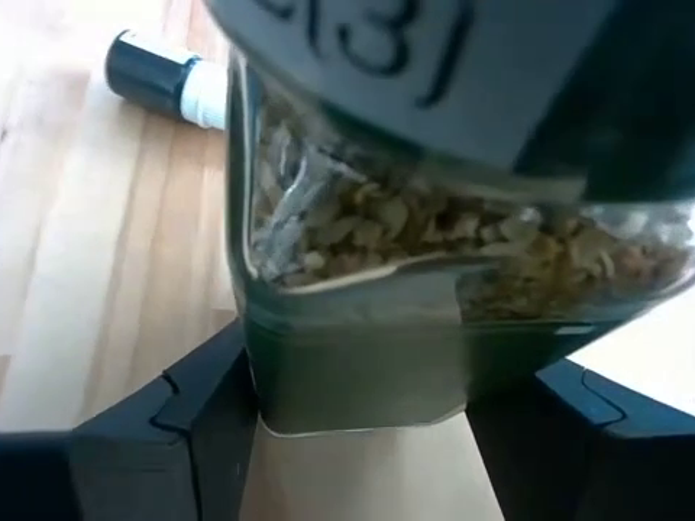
The green-lidded spice jar at x=445, y=248 and the point at x=504, y=352 sit about 2.3 centimeters from each other.
The depth of the point at x=613, y=416 is 6.2 centimeters.
The distance from the point at x=175, y=223 to the point at x=232, y=476 is 7.1 centimeters.
By my estimate, the point at x=175, y=223 is 12.4 centimeters from the camera.
The estimated distance from the point at x=57, y=268 to the point at x=268, y=261 is 8.7 centimeters.
Between the green-lidded spice jar at x=445, y=248 and the point at x=232, y=476, the one lying at greater depth is the point at x=232, y=476.
